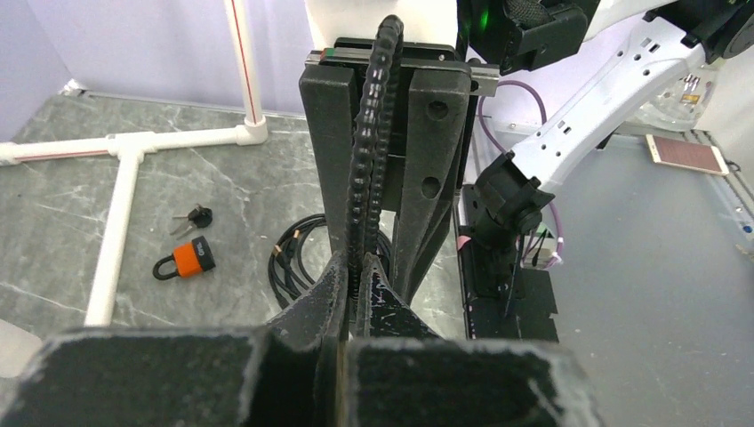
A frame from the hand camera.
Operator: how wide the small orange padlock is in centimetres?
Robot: 4.2 centimeters wide.
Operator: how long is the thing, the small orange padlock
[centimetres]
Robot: 8.0 centimeters end to end.
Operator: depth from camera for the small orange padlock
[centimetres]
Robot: 49.0 centimeters from the camera.
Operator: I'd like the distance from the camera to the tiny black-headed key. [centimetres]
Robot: 53.8 centimeters, roughly.
